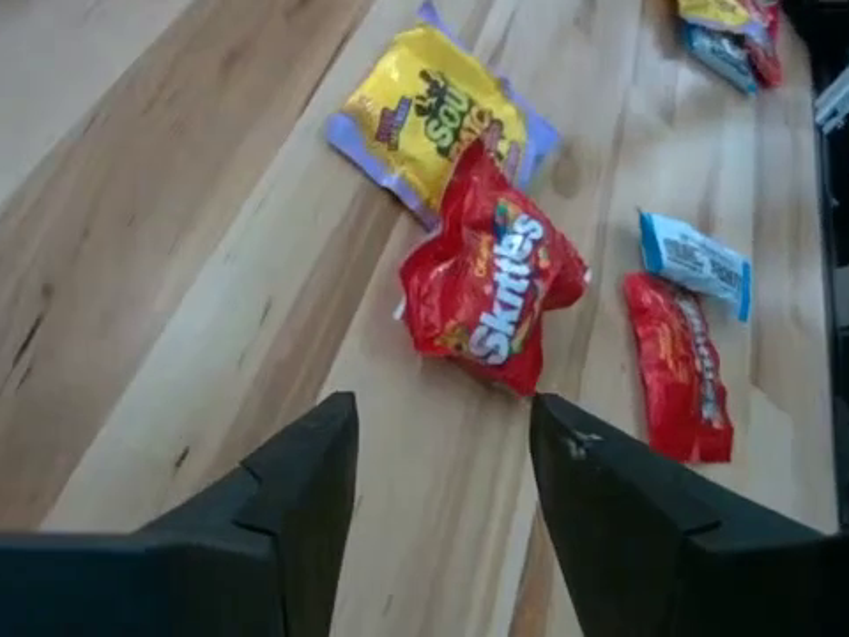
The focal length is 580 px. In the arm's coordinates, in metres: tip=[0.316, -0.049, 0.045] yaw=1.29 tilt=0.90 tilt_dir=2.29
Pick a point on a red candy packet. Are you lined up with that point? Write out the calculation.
Red candy packet: at (497, 271)
Spot straight below the gripper: (318, 457)
Error right in the image ≈ 0.048 m
Error up in the image ≈ 0.060 m
Image right, in the arm's axes = (cos(yaw), sin(yaw)) = (cos(1.29), sin(1.29)) = (0.277, 0.961)
Image up, in the arm's axes = (-sin(yaw), cos(yaw)) = (-0.961, 0.277)
Move = error right × image right + error up × image up = 0.048 × (0.277, 0.961) + 0.060 × (-0.961, 0.277) = (-0.044, 0.063) m
New position = tip + move = (0.316, -0.049) + (-0.044, 0.063) = (0.272, 0.014) m
Length of the move = √((-0.044)² + 0.063²) = 0.077 m
Lined up (within 0.02 m)? 0.077 ≥ 0.02, so no
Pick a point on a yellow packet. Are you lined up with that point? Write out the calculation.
Yellow packet: at (432, 103)
Spot straight below the gripper: (318, 457)
Error right in the image ≈ 0.028 m
Error up in the image ≈ 0.120 m
Image right, in the arm's axes = (cos(yaw), sin(yaw)) = (cos(1.29), sin(1.29)) = (0.277, 0.961)
Image up, in the arm's axes = (-sin(yaw), cos(yaw)) = (-0.961, 0.277)
Move = error right × image right + error up × image up = 0.028 × (0.277, 0.961) + 0.120 × (-0.961, 0.277) = (-0.108, 0.060) m
New position = tip + move = (0.316, -0.049) + (-0.108, 0.060) = (0.208, 0.011) m
Length of the move = √((-0.108)² + 0.060²) = 0.124 m
Lined up (within 0.02 m)? 0.124 ≥ 0.02, so no
